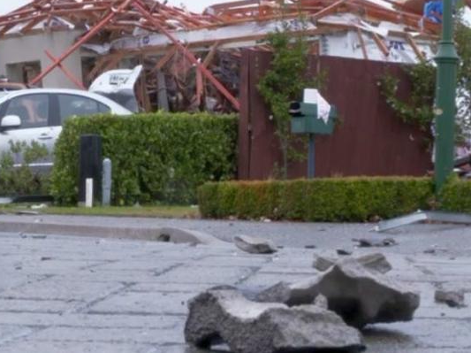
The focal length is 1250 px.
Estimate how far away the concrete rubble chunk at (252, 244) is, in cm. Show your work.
Edge pixels: (233, 241), (277, 250)
Physical span ≈ 36.6 cm
Span in the image = √((277 - 233)² + (250 - 241)²) = 45 px
Distance from the camera = focal length · physical span / span in the image = 1250 · 36.6 / 45 = 1016.7 cm
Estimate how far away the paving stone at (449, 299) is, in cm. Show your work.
Edge pixels: (434, 297), (464, 299)
Physical span ≈ 16.0 cm
Span in the image = √((464 - 434)² + (299 - 297)²) = 30 px
Distance from the camera = focal length · physical span / span in the image = 1250 · 16.0 / 30 = 666.7 cm
